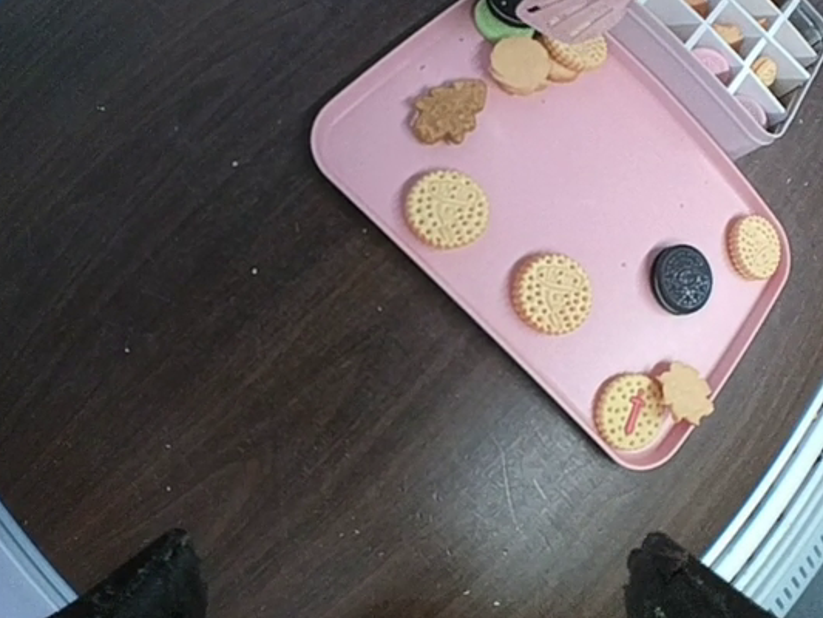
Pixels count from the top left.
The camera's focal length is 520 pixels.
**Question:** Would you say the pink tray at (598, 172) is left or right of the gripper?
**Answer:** It's right for the pink tray at (598, 172).

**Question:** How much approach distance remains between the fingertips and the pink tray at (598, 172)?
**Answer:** Close to 26.3 cm.

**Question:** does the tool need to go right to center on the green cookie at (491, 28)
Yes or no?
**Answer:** Yes

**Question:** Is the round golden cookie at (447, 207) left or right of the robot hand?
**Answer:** Right, that's it.

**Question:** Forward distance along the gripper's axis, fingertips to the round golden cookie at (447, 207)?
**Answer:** About 22.8 cm, forward only.

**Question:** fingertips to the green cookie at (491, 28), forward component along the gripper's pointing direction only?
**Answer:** 29.9 cm more.

